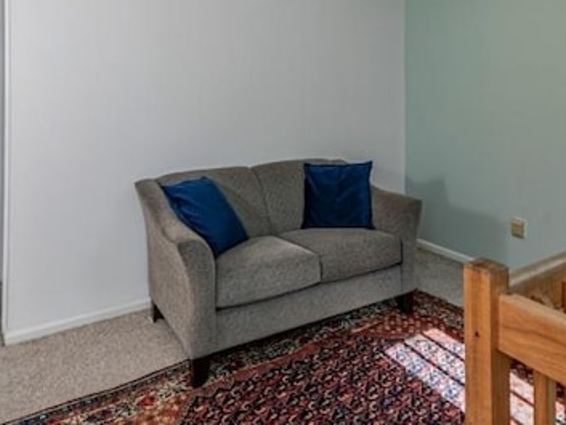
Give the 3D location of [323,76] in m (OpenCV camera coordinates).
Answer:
(0.30, -1.01, 3.74)

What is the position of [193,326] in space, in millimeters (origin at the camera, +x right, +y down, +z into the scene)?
(-383, 491, 2363)

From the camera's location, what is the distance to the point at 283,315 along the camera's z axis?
2.61 m

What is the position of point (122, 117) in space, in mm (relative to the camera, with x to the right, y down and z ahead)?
(-920, -557, 3075)

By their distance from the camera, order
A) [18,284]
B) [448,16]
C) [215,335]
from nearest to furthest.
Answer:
[215,335], [18,284], [448,16]

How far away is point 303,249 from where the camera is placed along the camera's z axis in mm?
2723

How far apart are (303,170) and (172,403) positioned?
1.61 metres

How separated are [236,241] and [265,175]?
61cm

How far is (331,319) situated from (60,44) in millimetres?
2117

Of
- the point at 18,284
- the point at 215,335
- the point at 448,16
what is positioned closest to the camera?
the point at 215,335

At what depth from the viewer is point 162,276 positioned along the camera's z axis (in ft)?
9.04

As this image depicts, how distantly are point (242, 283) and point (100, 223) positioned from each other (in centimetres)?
112

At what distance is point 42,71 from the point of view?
2823 mm

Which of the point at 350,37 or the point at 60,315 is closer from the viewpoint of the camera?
the point at 60,315

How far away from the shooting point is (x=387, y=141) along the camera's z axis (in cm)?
414

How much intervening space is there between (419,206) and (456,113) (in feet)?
3.93

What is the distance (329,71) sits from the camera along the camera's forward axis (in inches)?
148

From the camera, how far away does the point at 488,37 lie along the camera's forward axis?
132 inches

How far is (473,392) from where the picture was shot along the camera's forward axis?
3.20 feet

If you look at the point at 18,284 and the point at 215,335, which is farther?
the point at 18,284

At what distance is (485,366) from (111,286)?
2.63m

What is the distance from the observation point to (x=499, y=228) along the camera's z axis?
11.5ft
